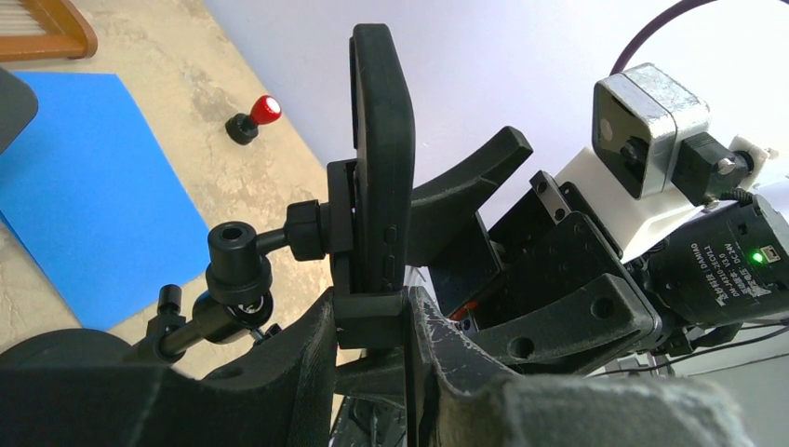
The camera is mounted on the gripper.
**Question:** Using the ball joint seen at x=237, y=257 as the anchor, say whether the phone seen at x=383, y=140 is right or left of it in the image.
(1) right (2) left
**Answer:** 1

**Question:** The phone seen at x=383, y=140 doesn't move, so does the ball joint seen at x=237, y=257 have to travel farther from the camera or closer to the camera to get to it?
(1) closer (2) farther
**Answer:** 1

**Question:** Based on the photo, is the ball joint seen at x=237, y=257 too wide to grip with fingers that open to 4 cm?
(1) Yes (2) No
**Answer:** 2

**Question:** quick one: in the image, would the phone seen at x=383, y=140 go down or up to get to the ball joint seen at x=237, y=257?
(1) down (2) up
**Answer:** 1

